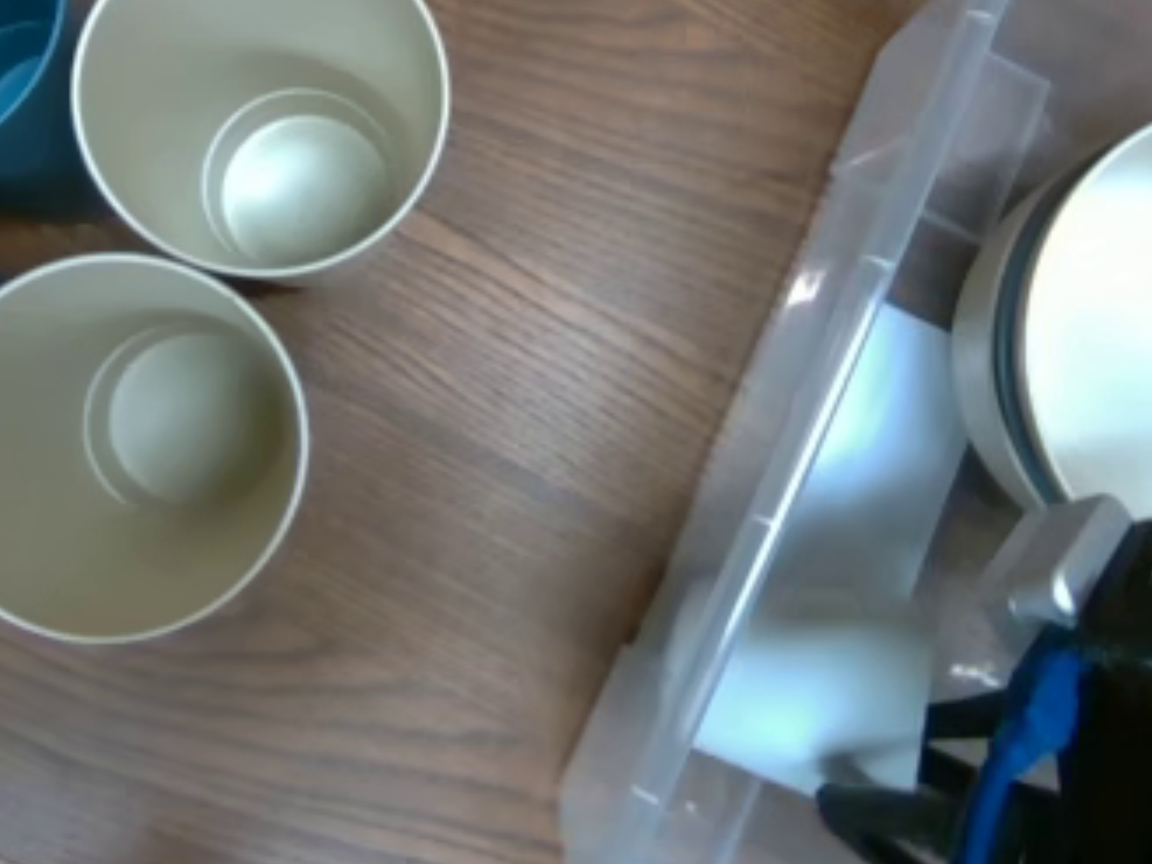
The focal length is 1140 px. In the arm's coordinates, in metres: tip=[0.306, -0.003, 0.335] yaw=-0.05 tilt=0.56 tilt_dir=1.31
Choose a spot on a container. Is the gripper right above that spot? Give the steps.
Container: at (1143, 1)
Spot straight below the gripper: (397, 462)
Gap right in the picture ~ 0.254 m
Gap up in the picture ~ 0.167 m
Picture right, in the arm's axes = (cos(yaw), sin(yaw)) = (cos(-0.05), sin(-0.05)) = (0.999, -0.050)
Picture up, in the arm's axes = (-sin(yaw), cos(yaw)) = (0.050, 0.999)
Move = gap right * picture right + gap up * picture up = 0.254 * (0.999, -0.050) + 0.167 * (0.050, 0.999) = (0.262, 0.154) m
Target = tip + move = (0.306, -0.003) + (0.262, 0.154) = (0.568, 0.151) m
Length of the move = sqrt(0.262**2 + 0.154**2) = 0.304 m
Lined up (within 0.02 m)? 0.304 >= 0.02, so no
